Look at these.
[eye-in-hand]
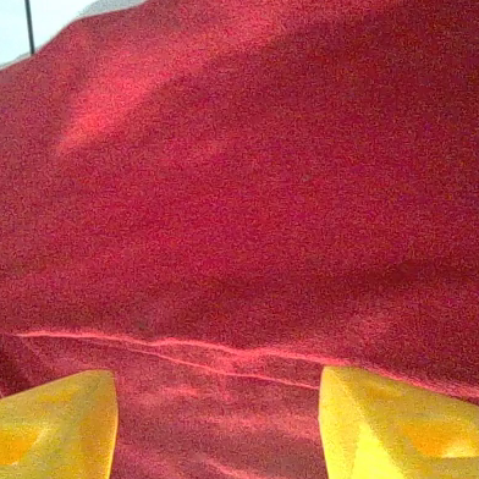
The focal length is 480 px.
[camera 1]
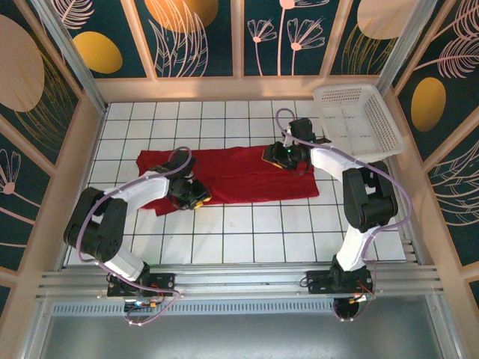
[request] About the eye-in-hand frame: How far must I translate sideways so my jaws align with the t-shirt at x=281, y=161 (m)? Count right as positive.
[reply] 0.021
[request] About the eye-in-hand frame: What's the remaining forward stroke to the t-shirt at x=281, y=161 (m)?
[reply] 0.078
